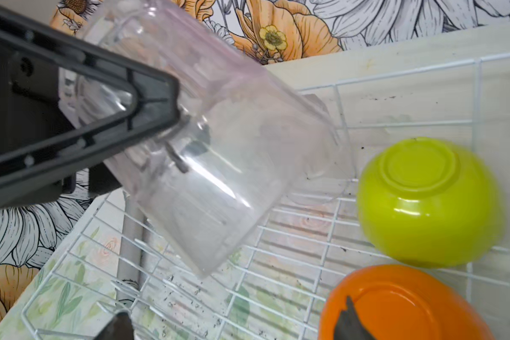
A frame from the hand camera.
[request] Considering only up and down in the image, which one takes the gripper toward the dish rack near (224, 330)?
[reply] Down
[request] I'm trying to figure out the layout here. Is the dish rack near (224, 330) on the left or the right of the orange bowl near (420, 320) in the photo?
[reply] Left
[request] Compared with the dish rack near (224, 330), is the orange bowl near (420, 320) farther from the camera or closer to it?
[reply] Closer
